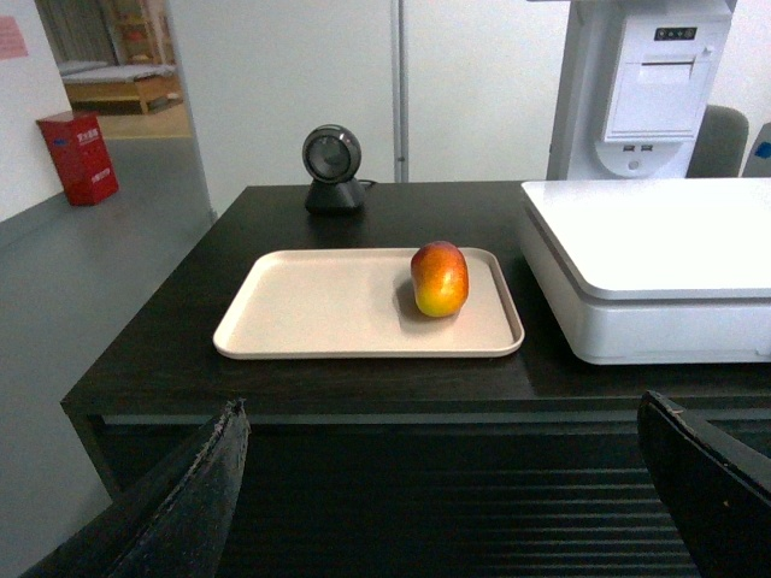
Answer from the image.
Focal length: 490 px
- What is the depth value of the mango seen at (439,279) in metres? Roughly is fine.
= 0.48
- How wide is the mango seen at (439,279), so I know how far to open the claw in metres? Roughly is fine.
= 0.06
